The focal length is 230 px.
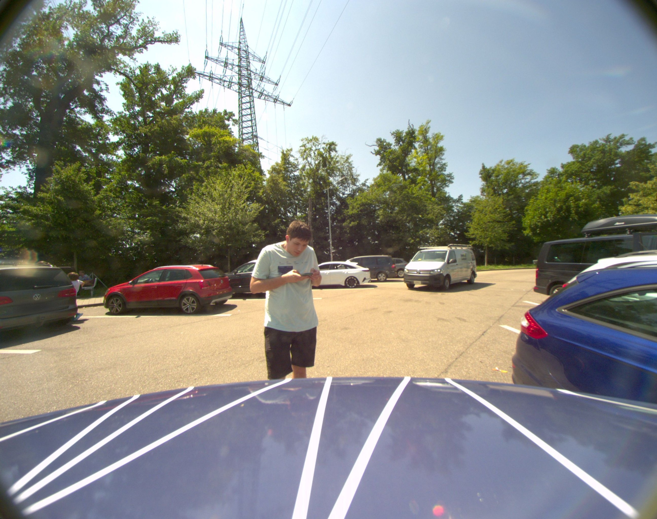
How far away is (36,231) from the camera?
10899 mm

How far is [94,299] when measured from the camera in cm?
1047

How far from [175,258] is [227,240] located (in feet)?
23.9

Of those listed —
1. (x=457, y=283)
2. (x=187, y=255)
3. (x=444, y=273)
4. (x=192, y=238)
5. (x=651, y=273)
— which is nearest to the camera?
(x=651, y=273)

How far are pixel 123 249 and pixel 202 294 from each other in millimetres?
18865

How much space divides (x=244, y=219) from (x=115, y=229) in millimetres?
7053

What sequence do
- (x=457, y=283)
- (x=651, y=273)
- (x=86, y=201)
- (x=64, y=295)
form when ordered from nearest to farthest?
(x=651, y=273), (x=64, y=295), (x=457, y=283), (x=86, y=201)

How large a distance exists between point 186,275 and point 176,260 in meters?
15.9

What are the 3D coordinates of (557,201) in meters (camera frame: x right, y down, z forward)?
(23.99, -6.33, 24.28)

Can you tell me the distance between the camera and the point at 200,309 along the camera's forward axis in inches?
267

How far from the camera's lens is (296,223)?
24905mm

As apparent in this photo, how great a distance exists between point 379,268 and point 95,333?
500 inches

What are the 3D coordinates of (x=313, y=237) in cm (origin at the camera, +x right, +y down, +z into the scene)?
(-185, -270, 2565)

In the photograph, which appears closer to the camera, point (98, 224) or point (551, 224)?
point (98, 224)

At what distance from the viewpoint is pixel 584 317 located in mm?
1511

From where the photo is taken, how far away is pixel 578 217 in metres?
23.4

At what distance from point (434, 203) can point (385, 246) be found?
961 cm

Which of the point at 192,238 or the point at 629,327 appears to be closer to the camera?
the point at 629,327

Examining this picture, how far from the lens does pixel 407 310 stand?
282 inches

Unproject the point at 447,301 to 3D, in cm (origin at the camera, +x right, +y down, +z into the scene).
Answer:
(435, 145, 852)

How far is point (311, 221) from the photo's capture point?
25.6 m

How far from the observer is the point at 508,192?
122 feet

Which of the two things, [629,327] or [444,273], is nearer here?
[629,327]
